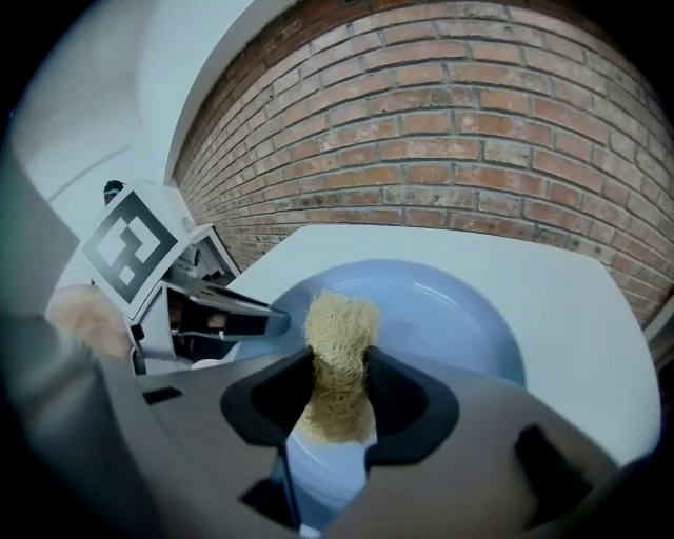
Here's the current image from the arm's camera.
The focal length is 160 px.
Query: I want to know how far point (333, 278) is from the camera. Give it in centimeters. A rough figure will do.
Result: 21 centimeters
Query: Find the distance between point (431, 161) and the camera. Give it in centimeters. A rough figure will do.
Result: 30 centimeters
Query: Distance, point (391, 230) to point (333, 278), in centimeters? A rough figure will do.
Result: 21 centimeters
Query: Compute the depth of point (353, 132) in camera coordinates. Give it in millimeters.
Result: 344 millimeters
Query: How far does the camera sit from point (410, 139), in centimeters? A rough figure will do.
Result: 30 centimeters
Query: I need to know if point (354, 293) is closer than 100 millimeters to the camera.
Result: No
